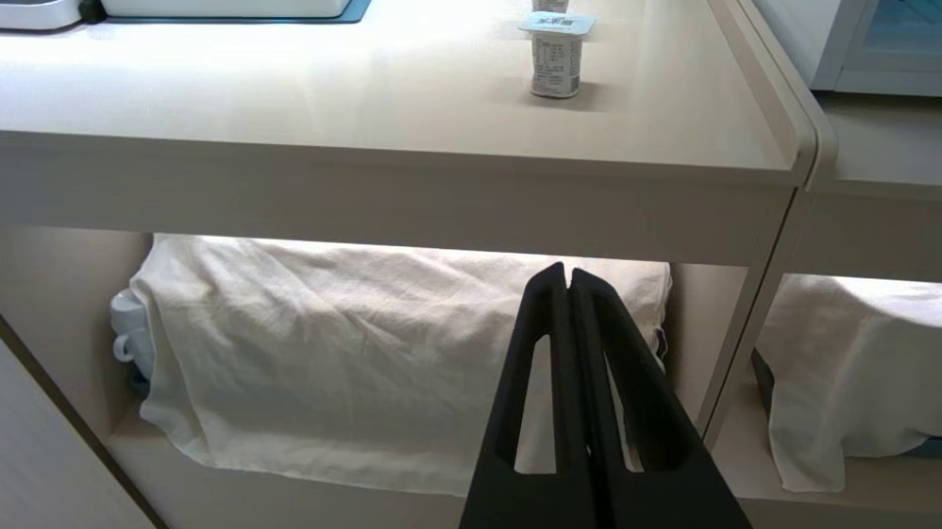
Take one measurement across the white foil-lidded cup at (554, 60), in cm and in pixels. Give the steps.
Real size ≈ 7.1 cm
Opposite edges: (551, 97), (558, 13)
Size in pixels = √((558 − 551)² + (97 − 13)²) = 84 px
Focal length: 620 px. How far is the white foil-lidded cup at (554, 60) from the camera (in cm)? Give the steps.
Depth = focal length × real size / size in pixels = 620 × 7.1 / 84 = 52.4 cm
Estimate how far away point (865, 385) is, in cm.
78.0
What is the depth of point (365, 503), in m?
0.912
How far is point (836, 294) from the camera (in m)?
0.770
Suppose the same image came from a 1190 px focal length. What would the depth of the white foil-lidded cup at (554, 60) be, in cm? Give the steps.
Depth = focal length × real size / size in pixels = 1190 × 7.1 / 84 = 100.6 cm
